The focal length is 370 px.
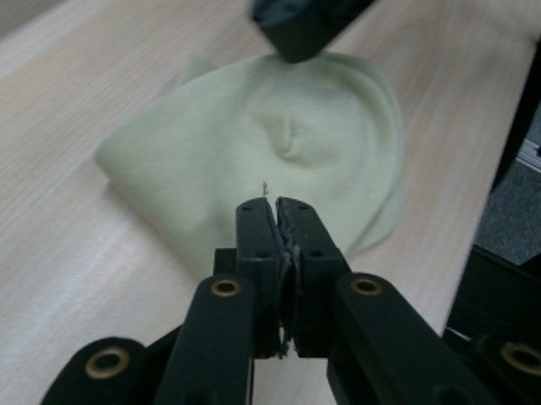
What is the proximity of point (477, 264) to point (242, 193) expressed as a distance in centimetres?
28.4

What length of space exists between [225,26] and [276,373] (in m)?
0.155

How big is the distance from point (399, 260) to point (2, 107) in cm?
16.3

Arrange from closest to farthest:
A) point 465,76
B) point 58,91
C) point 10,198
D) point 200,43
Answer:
point 10,198 → point 58,91 → point 200,43 → point 465,76

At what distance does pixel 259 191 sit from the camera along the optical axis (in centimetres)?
13.2

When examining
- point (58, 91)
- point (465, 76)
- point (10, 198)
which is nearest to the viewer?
point (10, 198)

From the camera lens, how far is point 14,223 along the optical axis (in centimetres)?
11.6

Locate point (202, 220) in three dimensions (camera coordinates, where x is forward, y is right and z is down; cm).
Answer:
(11.8, -2.2, 0.6)

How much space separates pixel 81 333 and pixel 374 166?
119 millimetres

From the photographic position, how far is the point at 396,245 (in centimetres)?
14.5

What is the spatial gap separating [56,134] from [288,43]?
0.092m

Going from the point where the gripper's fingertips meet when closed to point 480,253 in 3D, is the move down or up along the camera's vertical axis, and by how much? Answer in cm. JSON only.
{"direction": "down", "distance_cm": 3.8}

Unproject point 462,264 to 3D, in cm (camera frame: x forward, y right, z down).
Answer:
(14.8, 7.4, 2.4)

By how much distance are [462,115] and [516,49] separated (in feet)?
0.232

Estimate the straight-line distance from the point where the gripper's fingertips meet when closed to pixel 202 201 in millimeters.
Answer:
26

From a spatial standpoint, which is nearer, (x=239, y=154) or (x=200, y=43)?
(x=239, y=154)

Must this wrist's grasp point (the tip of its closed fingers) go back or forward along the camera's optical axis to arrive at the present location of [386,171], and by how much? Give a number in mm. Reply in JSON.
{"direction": "forward", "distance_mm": 36}

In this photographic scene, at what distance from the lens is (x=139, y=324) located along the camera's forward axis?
112 millimetres

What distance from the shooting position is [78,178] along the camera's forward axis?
0.128 metres

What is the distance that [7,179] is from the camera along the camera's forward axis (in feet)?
0.401

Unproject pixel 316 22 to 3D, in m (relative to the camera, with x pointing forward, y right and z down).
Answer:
(0.114, 0.014, -0.056)

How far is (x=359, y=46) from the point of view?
0.190 metres

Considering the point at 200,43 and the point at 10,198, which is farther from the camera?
the point at 200,43

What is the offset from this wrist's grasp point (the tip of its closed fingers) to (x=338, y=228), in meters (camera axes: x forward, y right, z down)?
(0.016, 0.023, 0.002)

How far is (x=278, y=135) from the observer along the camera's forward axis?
0.140m

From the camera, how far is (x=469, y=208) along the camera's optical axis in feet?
0.524

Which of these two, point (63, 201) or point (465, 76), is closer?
point (63, 201)
